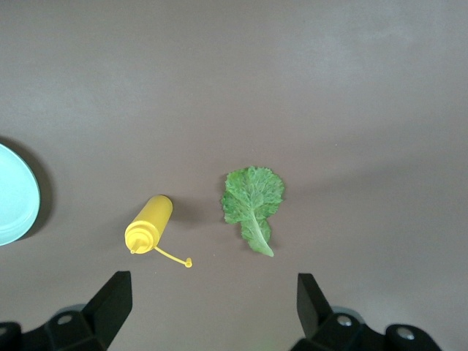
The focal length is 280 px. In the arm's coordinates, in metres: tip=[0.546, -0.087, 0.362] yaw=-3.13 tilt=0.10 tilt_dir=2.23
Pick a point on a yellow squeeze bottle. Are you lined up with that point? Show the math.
Yellow squeeze bottle: at (150, 223)
Spot straight below the gripper: (215, 170)
Error right in the image: about -0.093 m
Error up in the image: about -0.050 m
Image right, in the arm's axes = (cos(yaw), sin(yaw)) = (cos(-3.13), sin(-3.13)) = (-1.000, -0.012)
Image up, in the arm's axes = (-sin(yaw), cos(yaw)) = (0.012, -1.000)
Move = error right * image right + error up * image up = -0.093 * (-1.000, -0.012) + (-0.050) * (0.012, -1.000) = (0.092, 0.051) m
Target = tip + move = (0.546, -0.087) + (0.092, 0.051) = (0.638, -0.036) m
Distance to move = sqrt(0.092^2 + 0.051^2) = 0.105 m
Lined up (within 0.02 m)? 0.105 >= 0.02, so no
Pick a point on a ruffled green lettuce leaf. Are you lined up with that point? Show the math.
Ruffled green lettuce leaf: at (252, 198)
Spot straight below the gripper: (215, 170)
Error right in the image: about 0.065 m
Error up in the image: about -0.050 m
Image right, in the arm's axes = (cos(yaw), sin(yaw)) = (cos(-3.13), sin(-3.13)) = (-1.000, -0.012)
Image up, in the arm's axes = (-sin(yaw), cos(yaw)) = (0.012, -1.000)
Move = error right * image right + error up * image up = 0.065 * (-1.000, -0.012) + (-0.050) * (0.012, -1.000) = (-0.066, 0.049) m
Target = tip + move = (0.546, -0.087) + (-0.066, 0.049) = (0.480, -0.038) m
Distance to move = sqrt((-0.066)^2 + 0.049^2) = 0.082 m
Lined up (within 0.02 m)? 0.082 >= 0.02, so no
